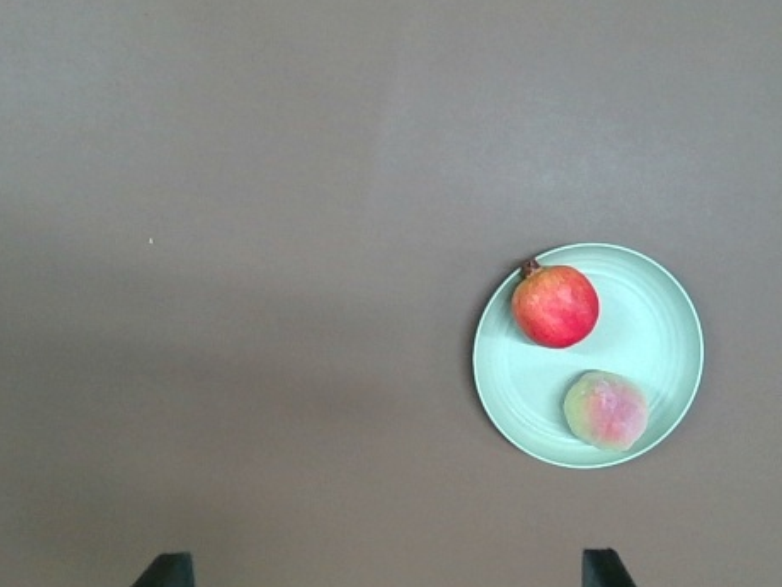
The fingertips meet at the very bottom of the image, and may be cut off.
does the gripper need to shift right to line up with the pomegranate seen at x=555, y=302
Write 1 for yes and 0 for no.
1
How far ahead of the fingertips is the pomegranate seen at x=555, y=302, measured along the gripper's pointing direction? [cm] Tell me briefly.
43 centimeters more.
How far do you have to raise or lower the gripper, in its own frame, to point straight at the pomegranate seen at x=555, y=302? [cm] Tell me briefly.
Approximately 3 centimeters up.
